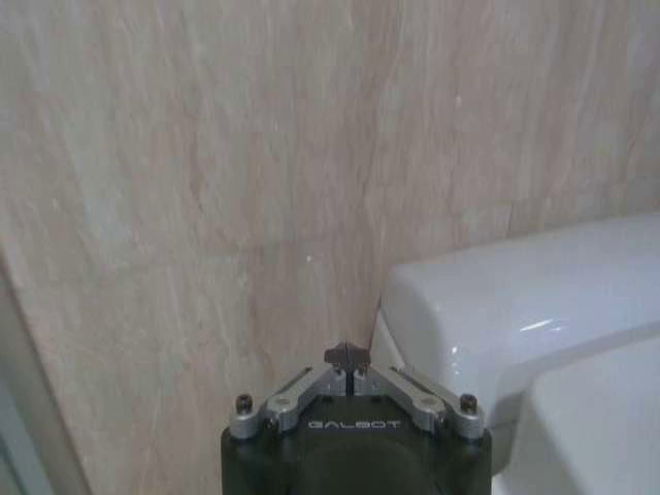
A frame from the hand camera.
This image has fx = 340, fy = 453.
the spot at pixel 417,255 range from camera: 437 mm.
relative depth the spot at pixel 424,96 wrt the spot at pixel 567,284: 72 mm.
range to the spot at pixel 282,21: 322 mm.
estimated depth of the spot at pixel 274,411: 136 mm.
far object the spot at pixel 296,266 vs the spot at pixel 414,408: The spot at pixel 296,266.
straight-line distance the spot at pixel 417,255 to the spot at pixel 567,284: 170 mm.
